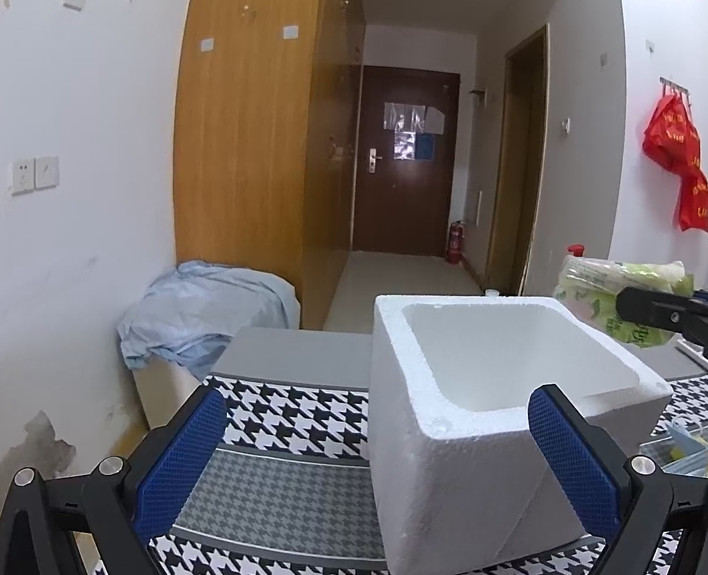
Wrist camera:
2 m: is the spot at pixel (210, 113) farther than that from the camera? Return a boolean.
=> False
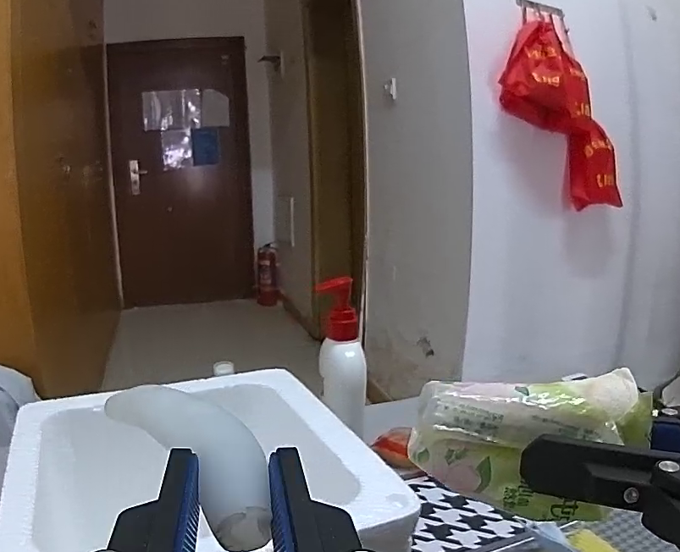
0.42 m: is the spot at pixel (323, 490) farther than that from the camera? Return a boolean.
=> False
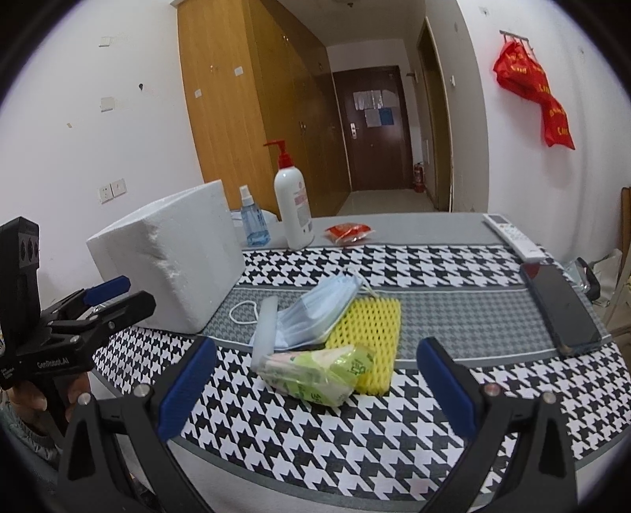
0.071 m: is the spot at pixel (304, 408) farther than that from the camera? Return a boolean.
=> True
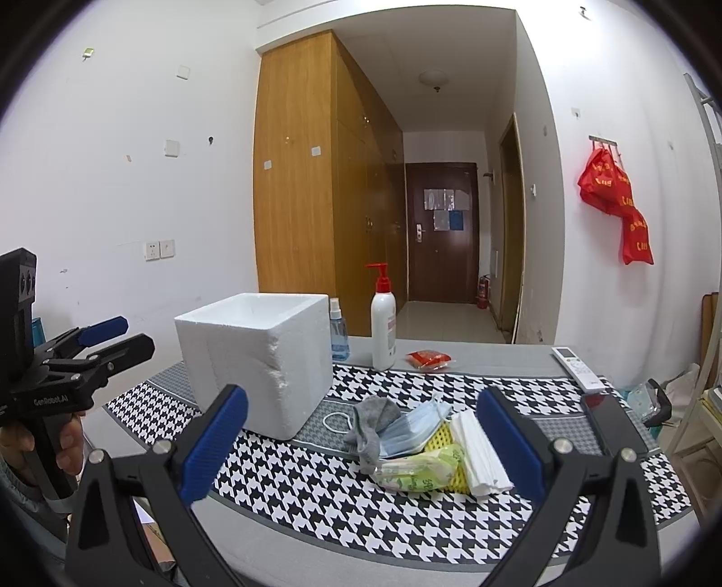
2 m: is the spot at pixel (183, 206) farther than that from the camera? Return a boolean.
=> False
